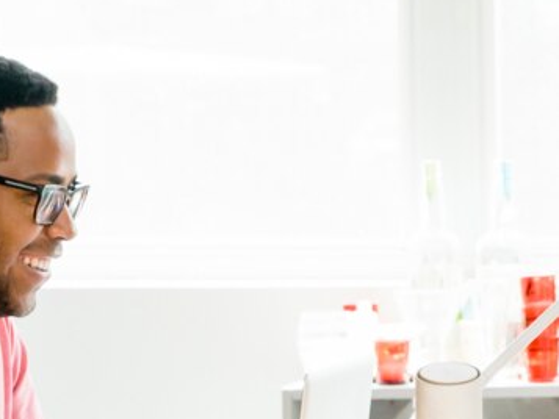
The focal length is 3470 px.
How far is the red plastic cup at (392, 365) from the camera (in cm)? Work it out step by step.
Endpoints: (392, 339), (392, 385)
True size ≈ 7.3 cm
Apparent size = 385 - 339 = 46 px
Depth = focal length · true size / apparent size = 3470 · 7.3 / 46 = 550.7 cm
